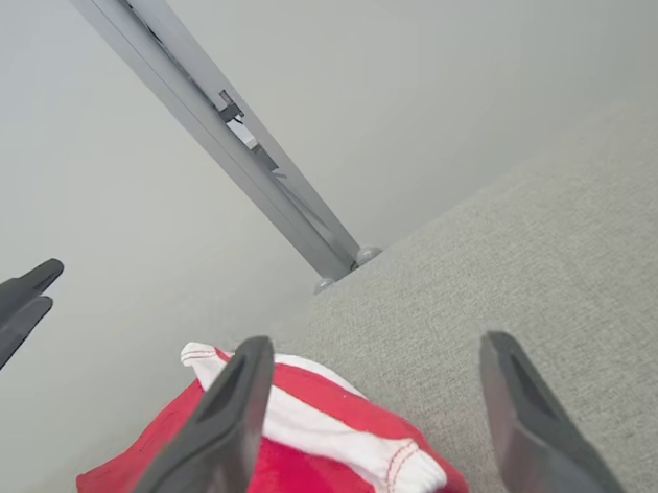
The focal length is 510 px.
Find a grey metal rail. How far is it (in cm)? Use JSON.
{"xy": [190, 86], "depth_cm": 56.9}
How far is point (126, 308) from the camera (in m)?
0.706
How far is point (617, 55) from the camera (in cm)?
55.8
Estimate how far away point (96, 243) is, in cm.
65.6
